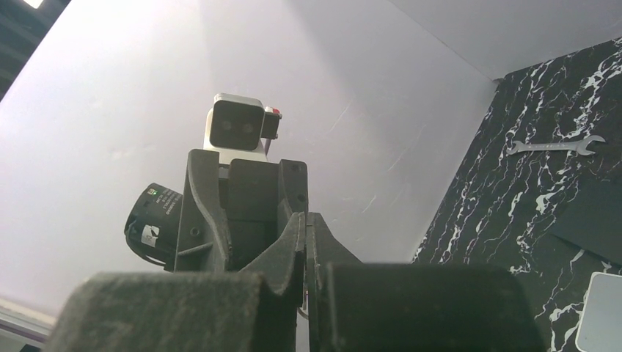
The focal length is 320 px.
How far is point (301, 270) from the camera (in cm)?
8.4
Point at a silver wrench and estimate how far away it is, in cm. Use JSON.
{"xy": [577, 146], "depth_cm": 54.5}
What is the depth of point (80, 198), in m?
0.671
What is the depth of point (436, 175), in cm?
85.9
